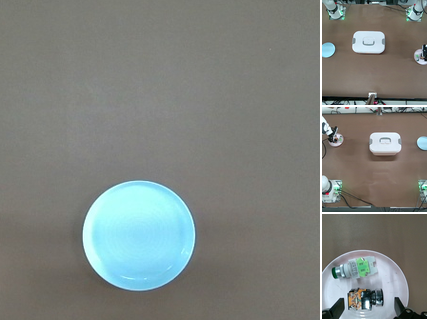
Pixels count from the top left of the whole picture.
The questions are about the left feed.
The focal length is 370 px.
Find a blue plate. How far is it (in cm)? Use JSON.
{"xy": [140, 234], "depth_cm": 61.5}
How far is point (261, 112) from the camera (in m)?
0.597
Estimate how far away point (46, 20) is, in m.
0.586
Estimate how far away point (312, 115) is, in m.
0.596
